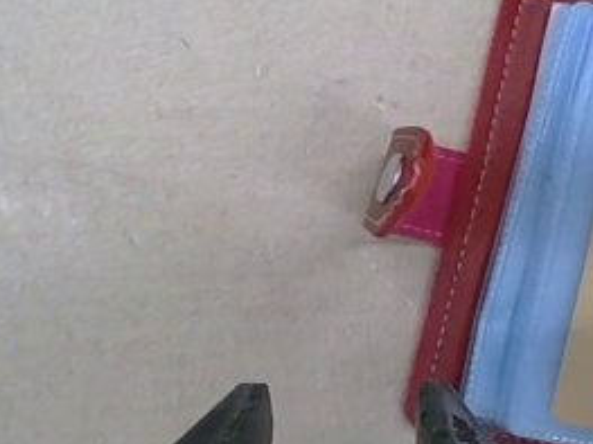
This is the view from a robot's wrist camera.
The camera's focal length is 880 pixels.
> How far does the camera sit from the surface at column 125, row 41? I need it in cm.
19 cm, roughly.
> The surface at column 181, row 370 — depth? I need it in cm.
Somewhere near 19 cm.
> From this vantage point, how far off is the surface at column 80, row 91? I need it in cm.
The depth is 19 cm.
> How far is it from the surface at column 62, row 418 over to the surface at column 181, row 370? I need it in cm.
Straight line: 3 cm.
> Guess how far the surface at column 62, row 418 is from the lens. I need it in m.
I'd say 0.19 m.
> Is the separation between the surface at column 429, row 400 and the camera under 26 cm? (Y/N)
Y
